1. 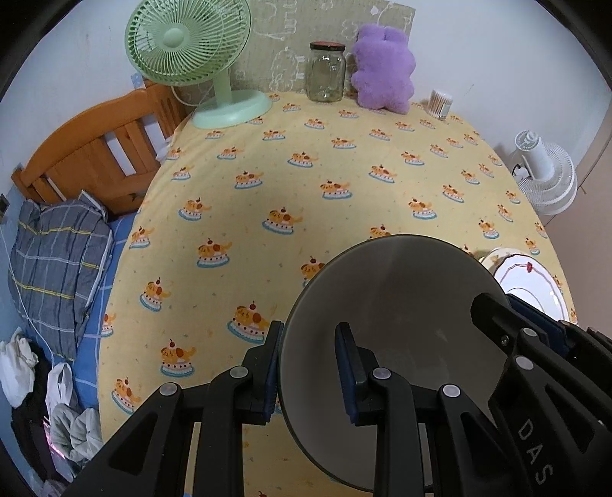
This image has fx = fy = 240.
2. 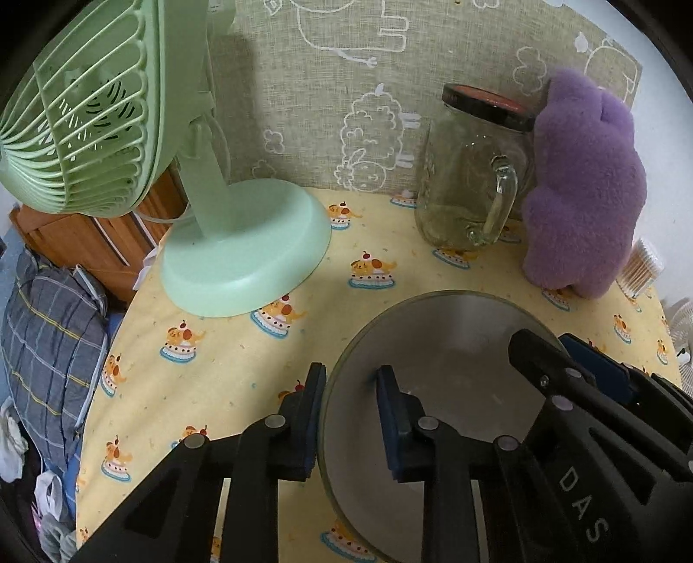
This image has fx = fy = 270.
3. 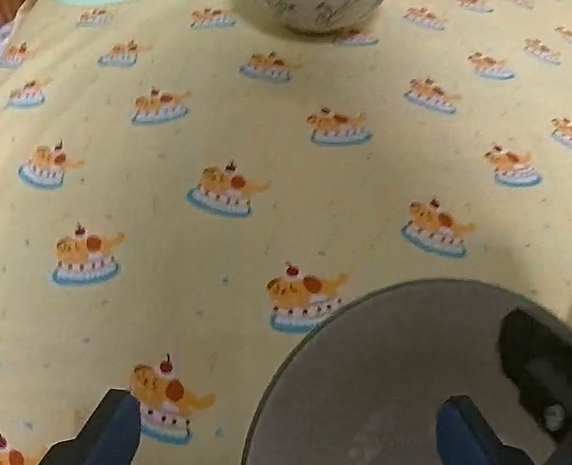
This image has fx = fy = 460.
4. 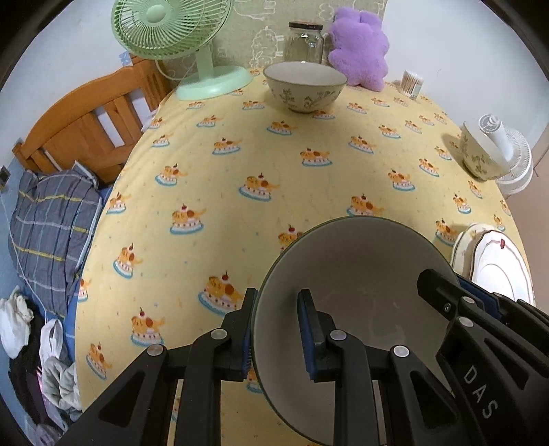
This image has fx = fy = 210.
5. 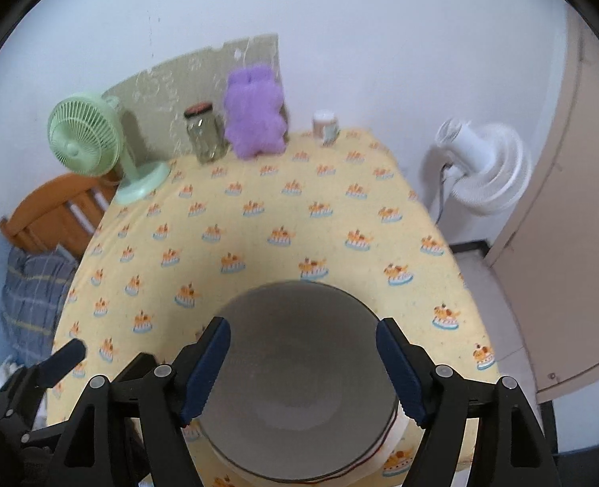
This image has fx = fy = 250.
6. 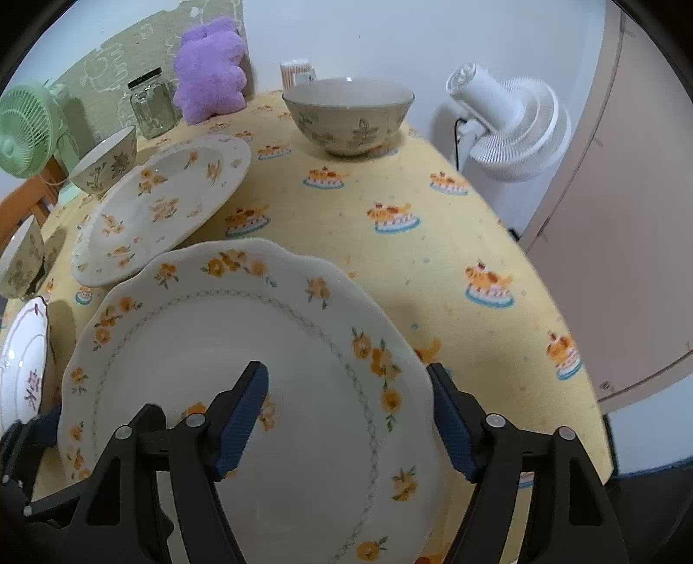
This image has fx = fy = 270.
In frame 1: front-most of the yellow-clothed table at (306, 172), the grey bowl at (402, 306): the grey bowl
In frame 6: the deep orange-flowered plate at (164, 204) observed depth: 0.212m
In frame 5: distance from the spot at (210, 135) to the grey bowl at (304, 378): 0.543m
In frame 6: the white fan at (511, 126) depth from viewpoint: 0.385m
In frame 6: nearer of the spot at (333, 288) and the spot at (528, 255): the spot at (333, 288)
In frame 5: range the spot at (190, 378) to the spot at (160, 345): 0.266m
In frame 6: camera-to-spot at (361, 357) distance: 0.113m
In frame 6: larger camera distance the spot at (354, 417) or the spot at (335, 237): the spot at (335, 237)
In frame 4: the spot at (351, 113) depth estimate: 0.298m
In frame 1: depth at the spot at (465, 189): 0.304m
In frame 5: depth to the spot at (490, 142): 0.475m
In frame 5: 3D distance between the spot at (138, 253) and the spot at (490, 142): 0.872m
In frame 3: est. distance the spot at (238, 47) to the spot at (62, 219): 0.183m
